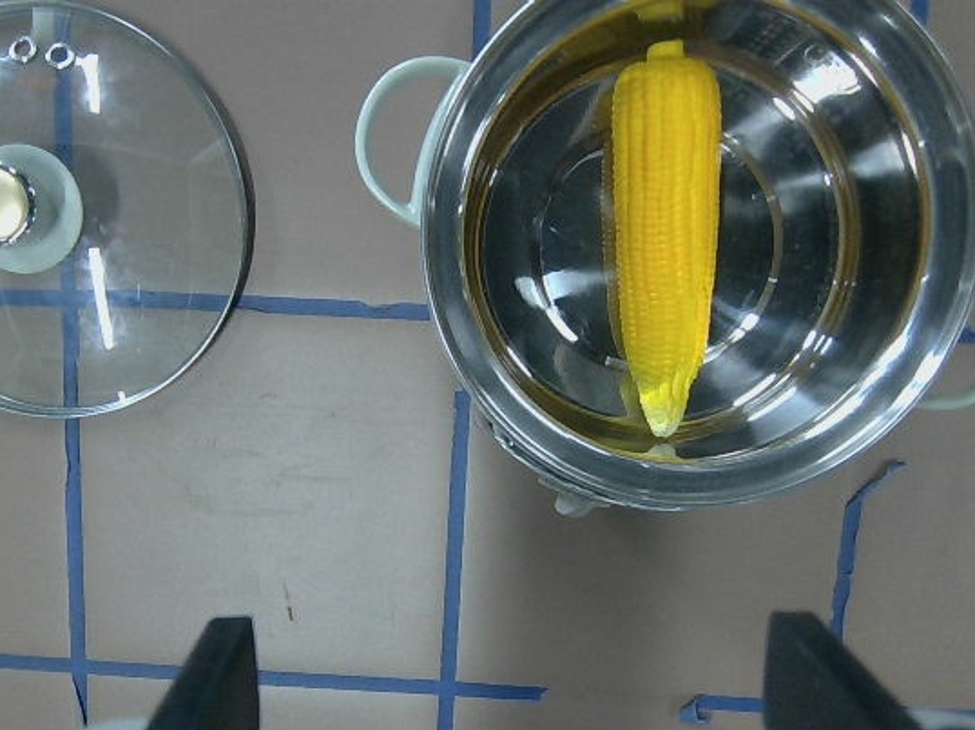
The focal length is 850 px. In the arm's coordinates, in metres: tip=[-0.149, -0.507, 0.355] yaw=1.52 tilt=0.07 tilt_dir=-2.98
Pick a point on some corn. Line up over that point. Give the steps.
Corn: pixel (664, 116)
Where the gripper would land: (489, 415)
Gap right in the image ≈ 0.080 m
Gap up in the image ≈ 0.148 m
Image right, in the arm's axes = (cos(yaw), sin(yaw)) = (cos(1.52), sin(1.52)) = (0.051, 0.999)
Image up, in the arm's axes = (-sin(yaw), cos(yaw)) = (-0.999, 0.051)
Move = gap right × image right + gap up × image up = 0.080 × (0.051, 0.999) + 0.148 × (-0.999, 0.051) = (-0.144, 0.087) m
Goal = tip + move = (-0.149, -0.507) + (-0.144, 0.087) = (-0.293, -0.420) m
Distance to move = √((-0.144)² + 0.087²) = 0.168 m
Lined up before moving (within 0.02 m)? 0.168 ≥ 0.02, so no
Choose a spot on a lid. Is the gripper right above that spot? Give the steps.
Lid: pixel (53, 189)
Where the gripper would land: (489, 415)
Gap right in the image ≈ -0.234 m
Gap up in the image ≈ 0.131 m
Image right, in the arm's axes = (cos(yaw), sin(yaw)) = (cos(1.52), sin(1.52)) = (0.051, 0.999)
Image up, in the arm's axes = (-sin(yaw), cos(yaw)) = (-0.999, 0.051)
Move = gap right × image right + gap up × image up = -0.234 × (0.051, 0.999) + 0.131 × (-0.999, 0.051) = (-0.143, -0.227) m
Goal = tip + move = (-0.149, -0.507) + (-0.143, -0.227) = (-0.292, -0.734) m
Distance to move = √((-0.143)² + (-0.227)²) = 0.268 m
Lined up (within 0.02 m)? 0.268 ≥ 0.02, so no
